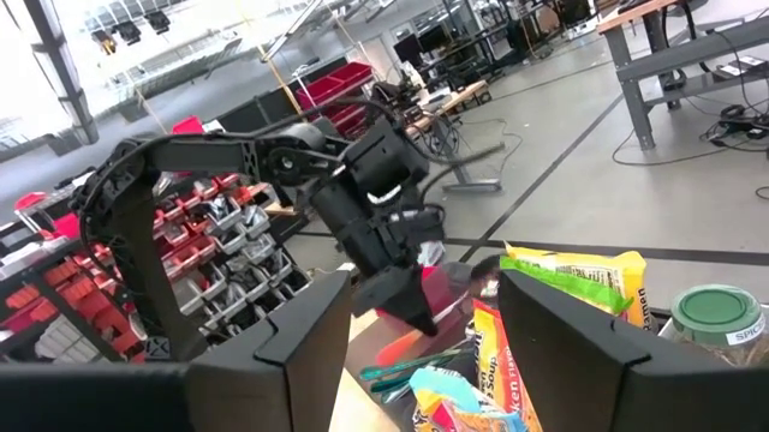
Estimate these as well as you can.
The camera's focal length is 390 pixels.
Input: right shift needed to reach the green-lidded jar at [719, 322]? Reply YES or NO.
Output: YES
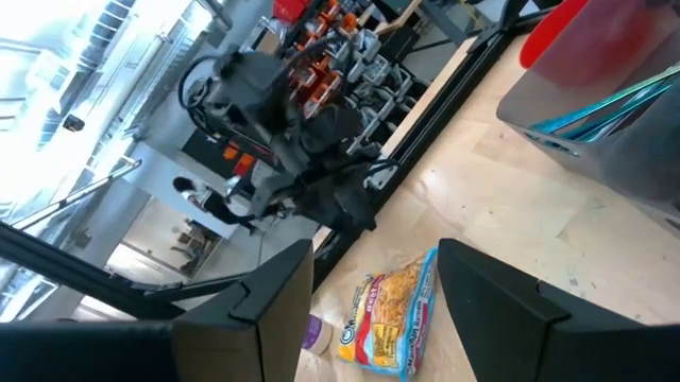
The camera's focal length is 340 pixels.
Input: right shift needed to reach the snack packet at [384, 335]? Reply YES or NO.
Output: YES
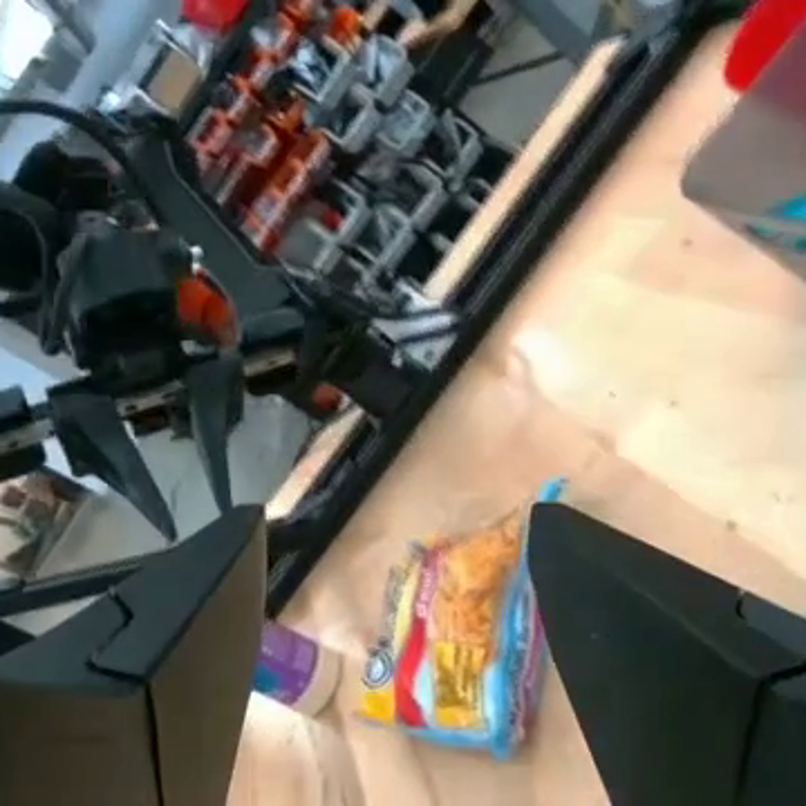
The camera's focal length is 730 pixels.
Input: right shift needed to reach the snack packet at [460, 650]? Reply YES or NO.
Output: YES
